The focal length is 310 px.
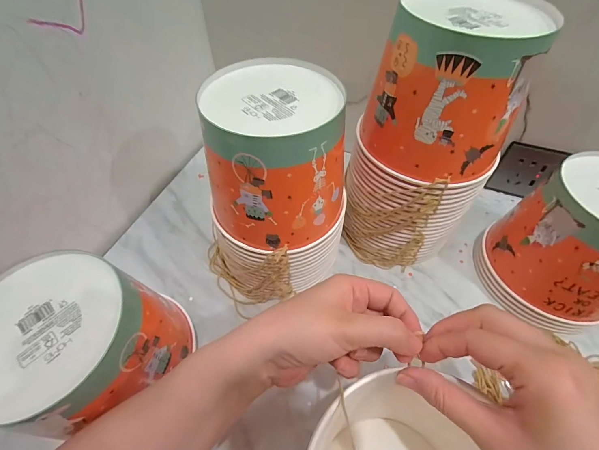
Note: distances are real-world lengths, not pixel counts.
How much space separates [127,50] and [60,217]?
0.223m

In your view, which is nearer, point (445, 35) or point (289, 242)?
point (445, 35)

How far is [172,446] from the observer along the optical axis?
0.210 metres

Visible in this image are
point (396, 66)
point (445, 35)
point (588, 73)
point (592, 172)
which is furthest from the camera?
point (588, 73)

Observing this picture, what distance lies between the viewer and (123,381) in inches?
10.11

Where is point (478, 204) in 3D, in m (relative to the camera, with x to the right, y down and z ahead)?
(0.297, -0.033, 0.518)

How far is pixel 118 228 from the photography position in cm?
45.9

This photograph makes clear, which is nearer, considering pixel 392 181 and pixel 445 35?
pixel 445 35

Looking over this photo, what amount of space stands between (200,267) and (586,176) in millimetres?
467

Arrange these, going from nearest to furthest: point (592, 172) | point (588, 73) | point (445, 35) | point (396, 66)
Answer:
point (445, 35) → point (396, 66) → point (592, 172) → point (588, 73)

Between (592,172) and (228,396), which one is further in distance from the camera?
(592,172)

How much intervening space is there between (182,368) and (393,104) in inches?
11.32

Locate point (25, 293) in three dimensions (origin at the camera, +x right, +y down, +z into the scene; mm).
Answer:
(-233, 58, 266)

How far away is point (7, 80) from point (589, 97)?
64.6 cm

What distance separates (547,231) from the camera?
33.3 cm

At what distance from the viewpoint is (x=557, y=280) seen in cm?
34.1

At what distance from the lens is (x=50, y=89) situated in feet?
1.058

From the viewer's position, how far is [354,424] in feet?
1.039

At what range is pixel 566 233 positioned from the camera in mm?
317

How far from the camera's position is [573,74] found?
385 mm

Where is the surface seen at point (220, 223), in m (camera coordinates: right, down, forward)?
(-0.087, -0.002, 0.344)

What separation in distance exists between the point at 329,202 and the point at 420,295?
19.9 cm
